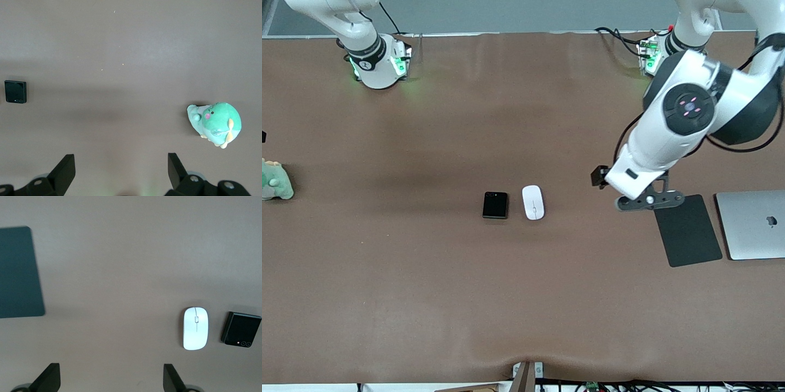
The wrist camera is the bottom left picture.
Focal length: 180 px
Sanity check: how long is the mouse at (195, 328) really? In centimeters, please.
10.7 cm or so.
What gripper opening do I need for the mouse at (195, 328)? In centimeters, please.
5.9 cm, roughly.
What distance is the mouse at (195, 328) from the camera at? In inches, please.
The mouse at (195, 328) sits about 16.3 in away.
